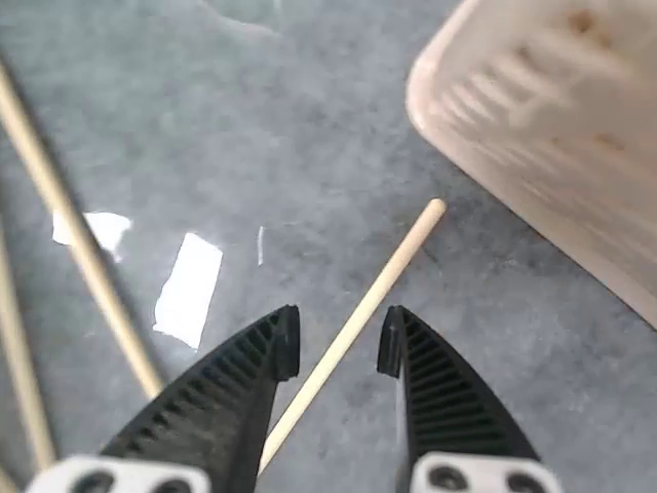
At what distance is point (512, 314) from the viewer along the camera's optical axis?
16.7 cm

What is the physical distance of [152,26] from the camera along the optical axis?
153mm

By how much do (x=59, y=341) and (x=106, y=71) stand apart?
10.0cm

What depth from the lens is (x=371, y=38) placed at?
0.15m

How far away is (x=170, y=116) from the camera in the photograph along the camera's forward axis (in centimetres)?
15.8

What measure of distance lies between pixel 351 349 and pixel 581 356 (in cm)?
8.3

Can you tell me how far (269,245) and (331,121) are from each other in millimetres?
48

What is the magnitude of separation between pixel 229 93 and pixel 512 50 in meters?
0.12

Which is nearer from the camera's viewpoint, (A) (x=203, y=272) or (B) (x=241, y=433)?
(B) (x=241, y=433)

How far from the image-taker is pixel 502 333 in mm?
168

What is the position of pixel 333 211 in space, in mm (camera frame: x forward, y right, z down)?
(162, -2, -13)

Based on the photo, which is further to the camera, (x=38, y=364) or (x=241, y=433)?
(x=38, y=364)

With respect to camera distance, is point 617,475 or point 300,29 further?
point 617,475

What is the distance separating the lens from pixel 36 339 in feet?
0.57

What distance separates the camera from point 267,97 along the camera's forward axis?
15.6 cm

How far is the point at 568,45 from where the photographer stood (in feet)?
0.17

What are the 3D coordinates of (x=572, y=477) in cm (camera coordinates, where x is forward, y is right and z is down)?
(17.8, 8.9, 8.8)
